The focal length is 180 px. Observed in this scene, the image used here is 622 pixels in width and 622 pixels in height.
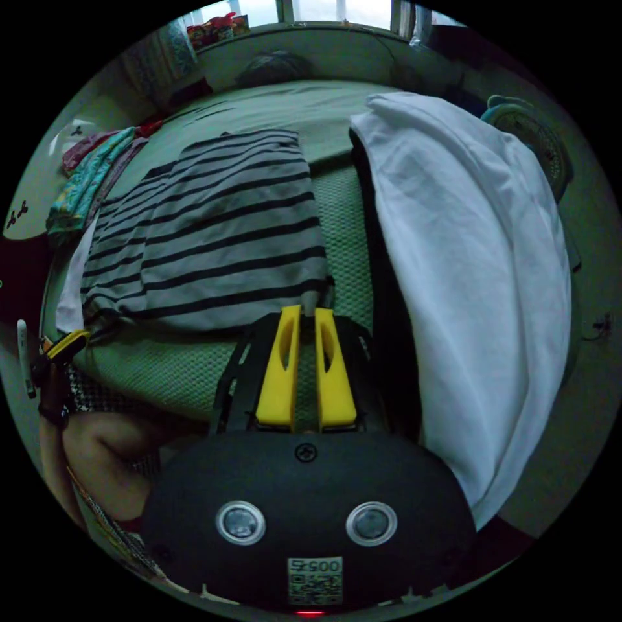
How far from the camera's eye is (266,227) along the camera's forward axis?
17.4 cm

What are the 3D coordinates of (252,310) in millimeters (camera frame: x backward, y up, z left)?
(-162, 6, 56)

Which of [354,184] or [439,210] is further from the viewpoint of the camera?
[354,184]

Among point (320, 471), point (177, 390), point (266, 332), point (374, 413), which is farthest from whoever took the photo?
point (177, 390)

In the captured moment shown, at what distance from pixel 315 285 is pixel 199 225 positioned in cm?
16.7

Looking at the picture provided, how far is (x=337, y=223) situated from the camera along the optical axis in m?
0.184

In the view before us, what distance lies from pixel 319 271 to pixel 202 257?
132 millimetres

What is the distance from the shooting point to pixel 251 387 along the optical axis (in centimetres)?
6.9

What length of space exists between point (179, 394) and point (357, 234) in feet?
0.859

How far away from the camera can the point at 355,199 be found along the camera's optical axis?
0.188 meters

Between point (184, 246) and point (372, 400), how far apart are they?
24.2 cm

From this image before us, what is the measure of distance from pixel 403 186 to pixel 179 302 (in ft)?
0.713

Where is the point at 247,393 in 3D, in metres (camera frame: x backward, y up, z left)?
(-0.067, -0.031, 0.026)

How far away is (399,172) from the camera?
0.239 feet

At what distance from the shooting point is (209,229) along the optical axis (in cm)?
18.0

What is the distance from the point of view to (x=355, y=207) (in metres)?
0.186

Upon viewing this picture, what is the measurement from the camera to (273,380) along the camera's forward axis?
0.072 m

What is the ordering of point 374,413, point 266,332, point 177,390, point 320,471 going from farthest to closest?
point 177,390 → point 266,332 → point 374,413 → point 320,471

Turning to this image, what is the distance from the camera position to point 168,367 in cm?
16.3

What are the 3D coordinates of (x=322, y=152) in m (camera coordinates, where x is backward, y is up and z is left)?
(-0.194, 0.230, -0.015)

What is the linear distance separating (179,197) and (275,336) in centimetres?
28.7

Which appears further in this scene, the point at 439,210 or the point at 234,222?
the point at 234,222
